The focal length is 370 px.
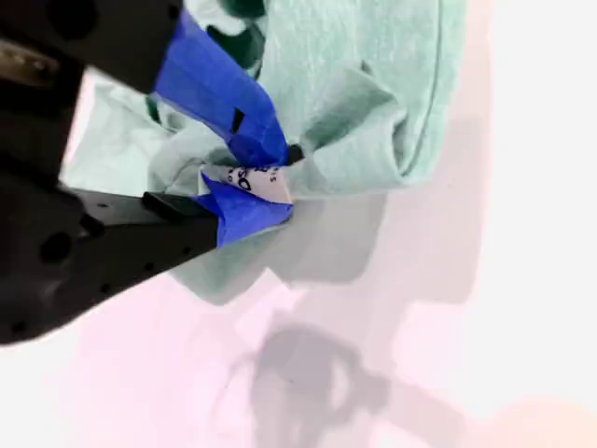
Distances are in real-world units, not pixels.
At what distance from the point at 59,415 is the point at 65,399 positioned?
12 millimetres

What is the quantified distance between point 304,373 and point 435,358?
4.9cm

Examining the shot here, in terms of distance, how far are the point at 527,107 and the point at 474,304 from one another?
0.061m

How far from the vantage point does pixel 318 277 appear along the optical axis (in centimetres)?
14.0

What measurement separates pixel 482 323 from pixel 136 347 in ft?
0.565

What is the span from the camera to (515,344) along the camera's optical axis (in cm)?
10.1

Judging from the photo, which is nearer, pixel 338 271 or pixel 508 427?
pixel 508 427

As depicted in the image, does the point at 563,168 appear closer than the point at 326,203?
Yes

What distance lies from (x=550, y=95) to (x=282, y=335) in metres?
0.120

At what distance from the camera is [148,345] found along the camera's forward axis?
192mm

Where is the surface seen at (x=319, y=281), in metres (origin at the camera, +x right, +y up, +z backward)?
(0.007, -0.020, -0.140)

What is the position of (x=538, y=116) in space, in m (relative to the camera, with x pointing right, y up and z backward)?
(0.070, 0.033, -0.107)

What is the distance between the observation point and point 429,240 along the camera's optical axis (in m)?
0.118

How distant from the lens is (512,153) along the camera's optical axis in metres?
0.109

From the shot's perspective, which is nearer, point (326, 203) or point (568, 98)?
point (568, 98)

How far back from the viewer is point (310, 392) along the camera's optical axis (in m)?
0.135

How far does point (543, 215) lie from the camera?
102mm

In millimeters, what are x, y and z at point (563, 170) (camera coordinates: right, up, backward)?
(73, 16, -101)

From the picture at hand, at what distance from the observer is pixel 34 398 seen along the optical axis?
0.252m

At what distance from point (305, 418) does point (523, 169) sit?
11.1cm

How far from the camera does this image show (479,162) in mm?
114
